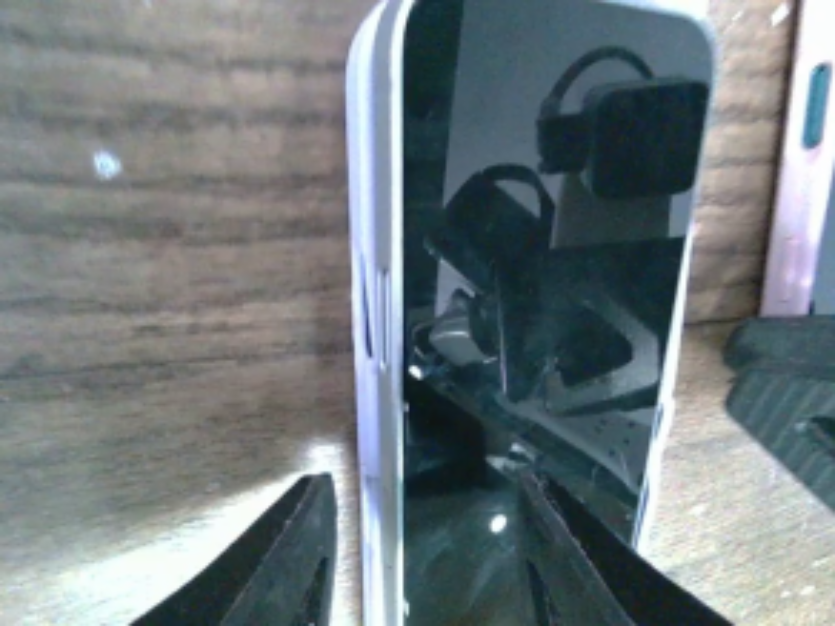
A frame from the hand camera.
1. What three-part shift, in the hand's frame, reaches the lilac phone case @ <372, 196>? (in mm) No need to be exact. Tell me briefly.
9 mm left, 53 mm up and 18 mm forward, relative to the hand.
